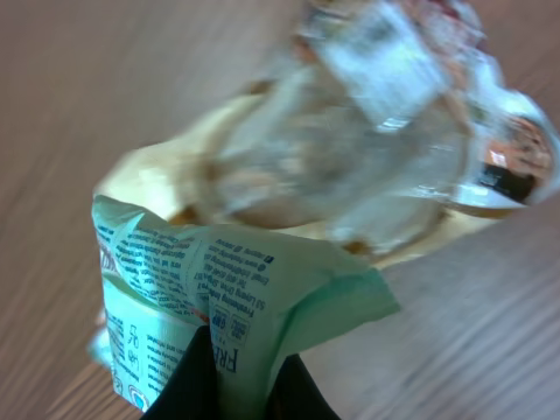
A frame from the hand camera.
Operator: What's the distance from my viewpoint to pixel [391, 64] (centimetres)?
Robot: 18.6 cm
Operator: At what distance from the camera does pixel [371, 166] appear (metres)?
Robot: 0.206 m
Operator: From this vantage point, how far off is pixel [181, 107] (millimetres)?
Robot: 216 mm
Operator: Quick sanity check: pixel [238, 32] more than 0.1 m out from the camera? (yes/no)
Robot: yes
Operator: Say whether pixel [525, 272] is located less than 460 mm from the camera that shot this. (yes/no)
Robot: yes
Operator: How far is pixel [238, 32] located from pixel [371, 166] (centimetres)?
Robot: 10.2 cm
